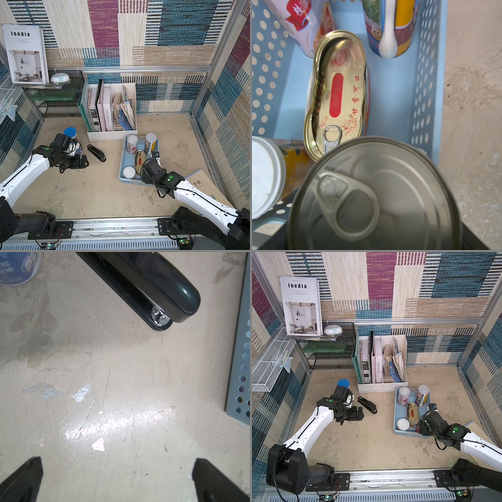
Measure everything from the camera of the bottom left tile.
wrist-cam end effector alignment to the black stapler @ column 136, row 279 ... 2 cm right / 9 cm up.
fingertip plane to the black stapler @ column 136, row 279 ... 12 cm.
